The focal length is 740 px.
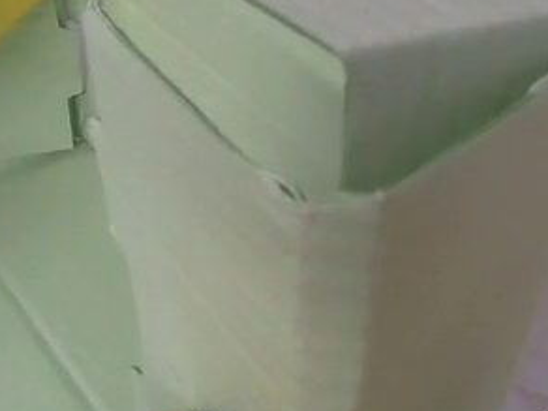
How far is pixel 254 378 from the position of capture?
0.271 feet

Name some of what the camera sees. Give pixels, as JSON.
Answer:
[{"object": "box", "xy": [334, 278]}]

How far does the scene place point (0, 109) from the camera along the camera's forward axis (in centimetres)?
19.6

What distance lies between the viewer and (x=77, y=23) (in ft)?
0.61

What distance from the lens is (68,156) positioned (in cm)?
20.8

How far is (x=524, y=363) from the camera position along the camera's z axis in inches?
9.35

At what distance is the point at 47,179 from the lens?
204 mm

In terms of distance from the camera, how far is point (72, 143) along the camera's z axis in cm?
20.5
